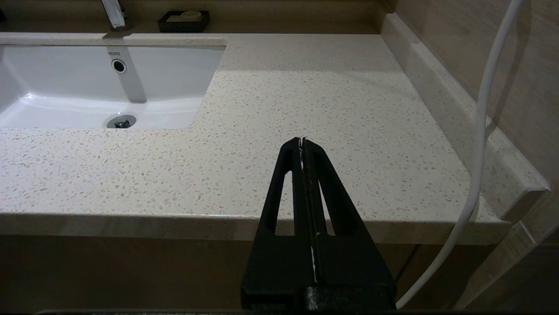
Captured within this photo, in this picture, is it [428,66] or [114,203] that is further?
[428,66]

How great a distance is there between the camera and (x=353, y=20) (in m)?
0.596

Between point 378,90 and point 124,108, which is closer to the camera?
point 378,90

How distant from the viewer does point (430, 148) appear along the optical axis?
30.0 cm

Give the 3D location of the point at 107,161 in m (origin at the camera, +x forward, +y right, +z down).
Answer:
(0.291, -0.181, 0.003)

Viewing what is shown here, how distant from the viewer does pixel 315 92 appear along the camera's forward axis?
388mm

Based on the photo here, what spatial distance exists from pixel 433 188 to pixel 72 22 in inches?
30.63

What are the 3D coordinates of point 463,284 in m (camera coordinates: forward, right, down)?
(0.302, 0.197, 0.136)

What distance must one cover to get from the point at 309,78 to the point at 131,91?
16.69 inches

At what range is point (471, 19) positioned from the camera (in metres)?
0.298

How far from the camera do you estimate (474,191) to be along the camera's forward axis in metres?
0.233

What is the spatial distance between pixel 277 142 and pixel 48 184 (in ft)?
0.752

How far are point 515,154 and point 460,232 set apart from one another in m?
0.083

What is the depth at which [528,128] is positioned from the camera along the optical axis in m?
0.230

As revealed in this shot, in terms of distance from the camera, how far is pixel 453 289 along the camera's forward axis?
12.49 inches

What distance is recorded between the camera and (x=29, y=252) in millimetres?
315

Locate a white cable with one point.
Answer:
(480, 131)
